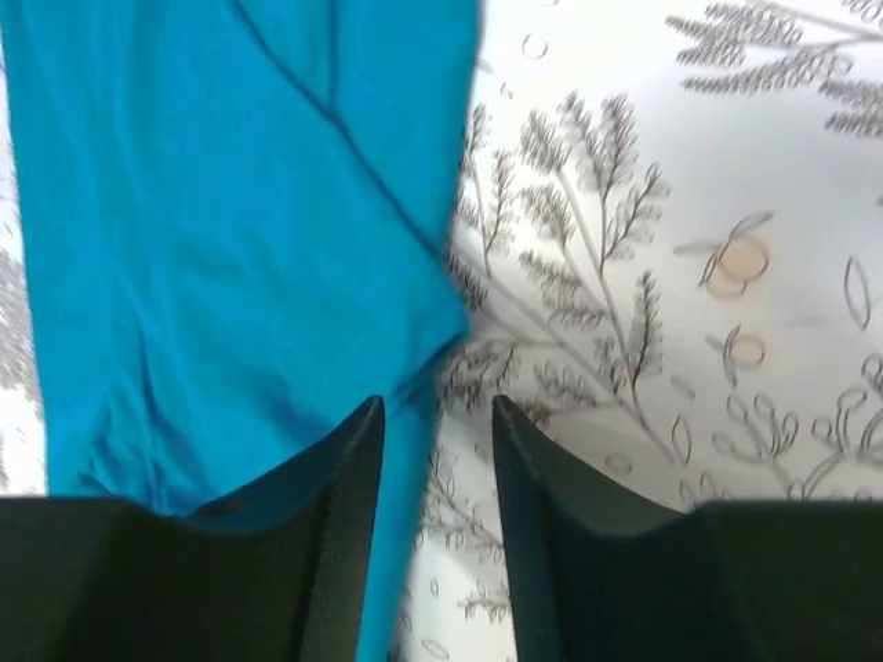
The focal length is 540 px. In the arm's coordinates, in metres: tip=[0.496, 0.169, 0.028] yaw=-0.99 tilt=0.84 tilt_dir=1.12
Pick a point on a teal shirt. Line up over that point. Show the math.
Teal shirt: at (237, 164)
Spot straight below the gripper: (457, 396)
Error right in the image ≈ -0.080 m
Error up in the image ≈ 0.070 m
Image right, in the arm's axes = (cos(yaw), sin(yaw)) = (cos(-0.99), sin(-0.99)) = (0.549, -0.836)
Image up, in the arm's axes = (-sin(yaw), cos(yaw)) = (0.836, 0.549)
Move = error right × image right + error up × image up = -0.080 × (0.549, -0.836) + 0.070 × (0.836, 0.549) = (0.015, 0.105) m
Target = tip + move = (0.496, 0.169) + (0.015, 0.105) = (0.511, 0.274) m
Distance to move = √(0.015² + 0.105²) = 0.106 m
Lined up before the move (within 0.02 m)? 0.106 ≥ 0.02, so no
